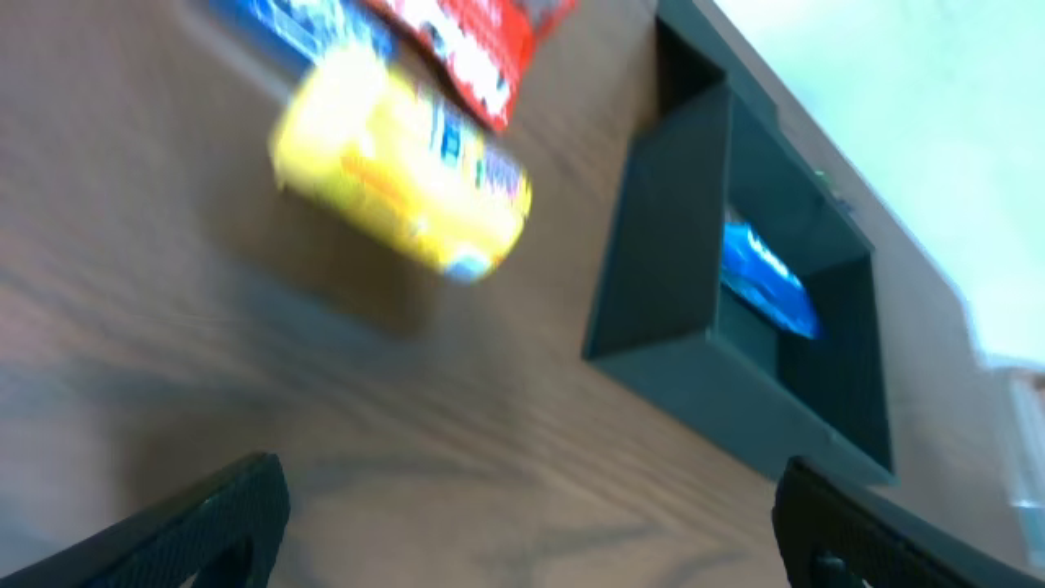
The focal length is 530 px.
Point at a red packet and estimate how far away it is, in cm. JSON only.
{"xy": [480, 33], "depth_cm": 26.9}
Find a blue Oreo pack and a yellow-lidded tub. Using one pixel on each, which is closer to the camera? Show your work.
Blue Oreo pack: at (760, 278), depth ≈ 37.6 cm
Yellow-lidded tub: at (382, 154), depth ≈ 18.2 cm
Comparison: 18.2 < 37.6
Closer to the camera: yellow-lidded tub
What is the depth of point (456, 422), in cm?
23.0
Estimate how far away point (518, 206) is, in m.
0.211
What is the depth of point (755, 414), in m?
0.288
